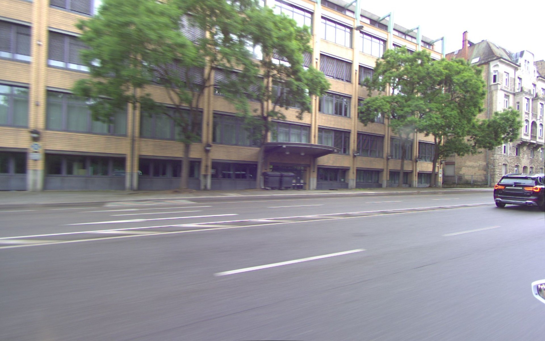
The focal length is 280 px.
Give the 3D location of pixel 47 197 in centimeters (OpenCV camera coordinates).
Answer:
(-1203, 129, 1482)

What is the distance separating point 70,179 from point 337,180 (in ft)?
85.0

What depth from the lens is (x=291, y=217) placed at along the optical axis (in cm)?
884

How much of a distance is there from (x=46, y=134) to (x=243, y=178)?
50.9ft

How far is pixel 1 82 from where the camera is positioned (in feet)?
60.8

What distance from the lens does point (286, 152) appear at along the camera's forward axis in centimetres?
2916

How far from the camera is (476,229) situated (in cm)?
760

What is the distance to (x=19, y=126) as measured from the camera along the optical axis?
62.1 ft

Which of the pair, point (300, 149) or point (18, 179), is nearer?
point (18, 179)

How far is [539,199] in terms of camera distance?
12343 mm

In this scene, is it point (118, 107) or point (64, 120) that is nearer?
point (118, 107)

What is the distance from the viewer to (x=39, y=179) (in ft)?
63.2

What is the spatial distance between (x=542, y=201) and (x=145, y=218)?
16.5 metres

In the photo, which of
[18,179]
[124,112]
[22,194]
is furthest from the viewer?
[124,112]

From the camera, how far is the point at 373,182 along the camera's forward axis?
35.9 m

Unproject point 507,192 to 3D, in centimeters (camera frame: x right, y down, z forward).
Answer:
(1031, 83, 1234)

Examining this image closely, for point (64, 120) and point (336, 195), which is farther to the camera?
point (64, 120)

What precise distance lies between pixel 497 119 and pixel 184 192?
32.8 m

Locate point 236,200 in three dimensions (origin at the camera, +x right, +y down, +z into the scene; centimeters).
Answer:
(-199, 138, 1447)

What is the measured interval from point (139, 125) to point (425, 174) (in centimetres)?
3928

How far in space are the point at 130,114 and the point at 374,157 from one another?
27714mm

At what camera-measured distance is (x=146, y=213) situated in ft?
30.8

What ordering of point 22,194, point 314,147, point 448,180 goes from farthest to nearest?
1. point 448,180
2. point 314,147
3. point 22,194
